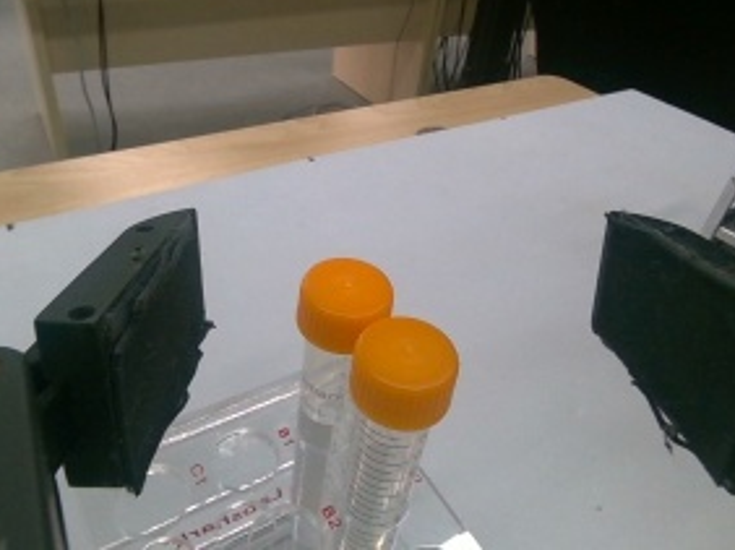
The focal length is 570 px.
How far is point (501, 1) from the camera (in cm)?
143.2
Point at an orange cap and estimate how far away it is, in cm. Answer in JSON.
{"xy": [405, 353], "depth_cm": 10.9}
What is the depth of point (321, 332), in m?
0.12
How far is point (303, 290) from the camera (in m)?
0.12
